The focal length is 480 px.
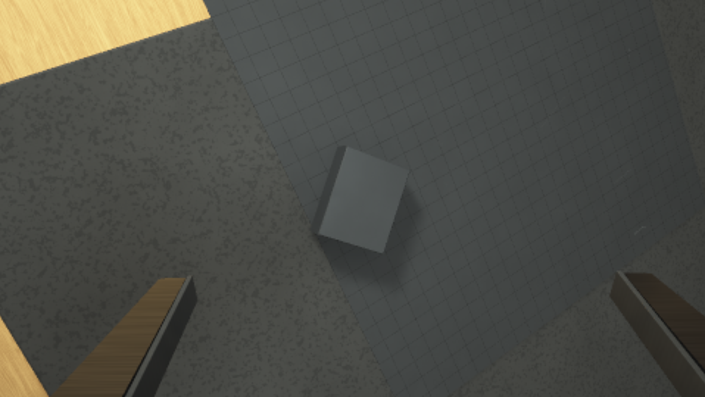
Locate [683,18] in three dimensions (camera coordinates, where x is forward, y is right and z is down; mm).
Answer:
(525, 363, -198)

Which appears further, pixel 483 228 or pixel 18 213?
pixel 483 228

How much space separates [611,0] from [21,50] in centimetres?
107.1

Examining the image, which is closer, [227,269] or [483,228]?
[227,269]

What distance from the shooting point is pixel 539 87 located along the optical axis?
0.46 m

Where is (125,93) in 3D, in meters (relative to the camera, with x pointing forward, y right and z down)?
(0.335, -0.156, -0.073)

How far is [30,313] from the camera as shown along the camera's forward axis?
1.064ft

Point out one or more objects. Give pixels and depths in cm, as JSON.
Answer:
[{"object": "box", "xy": [359, 199], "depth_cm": 37.6}]

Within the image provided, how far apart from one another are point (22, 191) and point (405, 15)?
312 mm

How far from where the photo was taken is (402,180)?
1.272ft

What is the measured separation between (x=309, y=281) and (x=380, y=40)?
0.678 feet

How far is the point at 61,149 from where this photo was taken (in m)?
0.32

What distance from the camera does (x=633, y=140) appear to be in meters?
0.51

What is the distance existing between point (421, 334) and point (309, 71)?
0.813 ft

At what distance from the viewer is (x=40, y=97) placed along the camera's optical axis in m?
0.32

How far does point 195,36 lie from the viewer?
348 millimetres

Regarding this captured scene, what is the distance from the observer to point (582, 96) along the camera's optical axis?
480 mm
